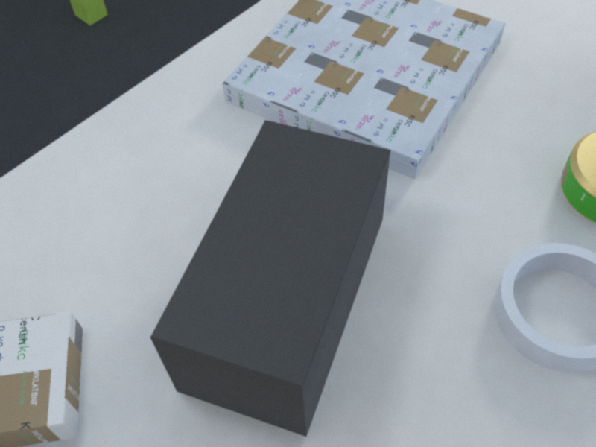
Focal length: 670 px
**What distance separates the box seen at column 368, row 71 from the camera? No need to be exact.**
616 millimetres

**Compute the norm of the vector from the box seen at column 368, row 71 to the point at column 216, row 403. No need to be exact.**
330 millimetres

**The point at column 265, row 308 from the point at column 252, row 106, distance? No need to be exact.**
267 millimetres

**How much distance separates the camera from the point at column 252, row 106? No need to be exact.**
618 millimetres

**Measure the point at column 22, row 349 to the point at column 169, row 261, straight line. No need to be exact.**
127 millimetres

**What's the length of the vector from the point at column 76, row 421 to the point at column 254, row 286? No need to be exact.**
162 millimetres

